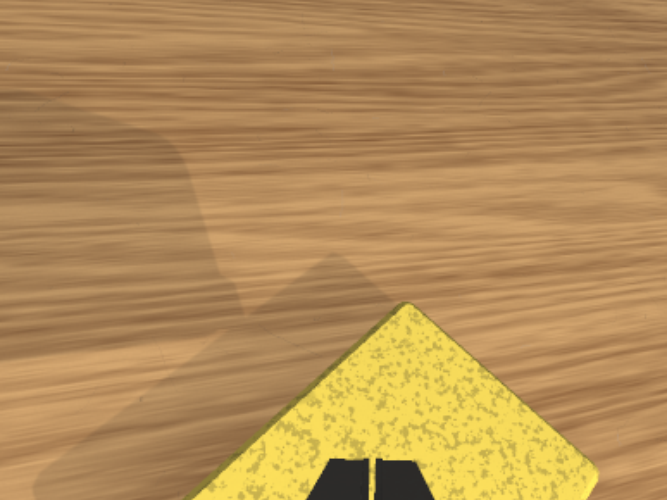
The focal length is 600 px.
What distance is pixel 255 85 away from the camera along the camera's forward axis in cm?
25.3

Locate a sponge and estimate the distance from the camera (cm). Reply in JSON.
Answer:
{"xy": [261, 488], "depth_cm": 13.3}

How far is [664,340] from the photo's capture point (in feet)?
0.694

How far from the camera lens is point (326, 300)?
7.79 inches

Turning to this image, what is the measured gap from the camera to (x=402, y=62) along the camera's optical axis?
280 mm

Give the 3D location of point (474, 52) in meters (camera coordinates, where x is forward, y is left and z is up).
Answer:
(0.296, -0.071, 0.098)

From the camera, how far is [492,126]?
0.869 feet

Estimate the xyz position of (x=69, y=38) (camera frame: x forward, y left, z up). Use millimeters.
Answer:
(249, 103, 83)

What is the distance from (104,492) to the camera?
15.4 centimetres

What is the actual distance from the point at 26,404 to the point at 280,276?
0.080m

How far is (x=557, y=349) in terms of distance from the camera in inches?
7.94

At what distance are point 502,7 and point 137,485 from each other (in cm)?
29.3

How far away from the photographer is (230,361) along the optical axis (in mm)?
180
